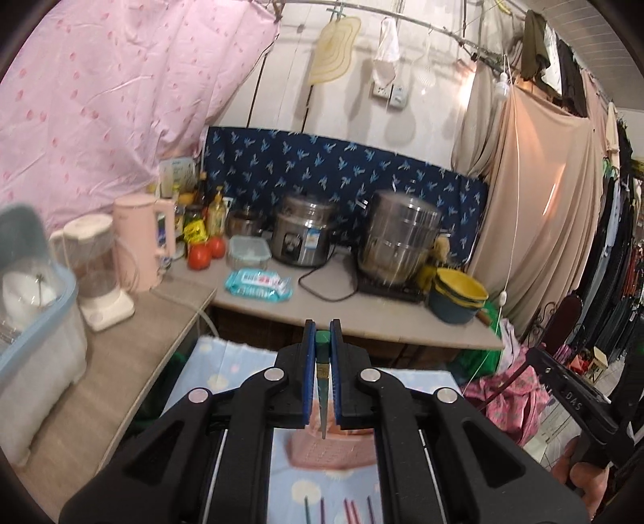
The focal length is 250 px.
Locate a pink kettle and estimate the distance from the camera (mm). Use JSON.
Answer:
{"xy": [141, 241], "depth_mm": 503}

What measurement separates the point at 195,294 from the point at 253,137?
785mm

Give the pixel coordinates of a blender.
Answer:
(98, 270)

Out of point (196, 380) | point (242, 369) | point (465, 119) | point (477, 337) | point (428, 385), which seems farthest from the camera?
point (465, 119)

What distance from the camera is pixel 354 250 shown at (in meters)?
1.197

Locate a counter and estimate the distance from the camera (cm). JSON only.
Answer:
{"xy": [362, 315], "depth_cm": 77.4}

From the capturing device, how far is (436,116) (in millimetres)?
1053

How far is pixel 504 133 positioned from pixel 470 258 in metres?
0.677

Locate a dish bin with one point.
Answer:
[31, 343]

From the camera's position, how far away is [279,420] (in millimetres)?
63

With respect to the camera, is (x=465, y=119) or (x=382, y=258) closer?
(x=382, y=258)

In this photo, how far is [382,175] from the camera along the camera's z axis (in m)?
1.075

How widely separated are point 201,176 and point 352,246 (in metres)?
0.807

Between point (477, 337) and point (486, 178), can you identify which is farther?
point (486, 178)

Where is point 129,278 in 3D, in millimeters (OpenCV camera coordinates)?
(-511, 46, 509)

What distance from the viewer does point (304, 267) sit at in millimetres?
972

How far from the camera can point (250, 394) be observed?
2.53 inches

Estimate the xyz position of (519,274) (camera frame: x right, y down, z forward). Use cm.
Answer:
(110.2, 7.4, 106.0)

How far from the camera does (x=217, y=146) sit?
104.7 cm

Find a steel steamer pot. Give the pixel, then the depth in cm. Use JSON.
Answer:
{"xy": [397, 238], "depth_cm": 82.4}

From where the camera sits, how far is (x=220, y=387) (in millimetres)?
419

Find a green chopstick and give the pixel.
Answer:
(323, 379)

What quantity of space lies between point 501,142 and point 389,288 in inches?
36.61
